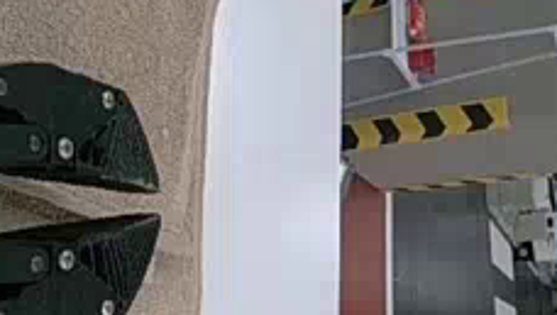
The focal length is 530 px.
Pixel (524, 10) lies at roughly 2.06 metres from the camera.
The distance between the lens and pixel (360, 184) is 2.84 metres.
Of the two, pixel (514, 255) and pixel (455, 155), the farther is pixel (514, 255).
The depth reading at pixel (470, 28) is 2.17 metres.
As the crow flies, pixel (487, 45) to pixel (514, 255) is 6.83 metres.
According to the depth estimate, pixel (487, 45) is 2.09 metres from the camera.
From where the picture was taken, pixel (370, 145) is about 2.30 metres away.
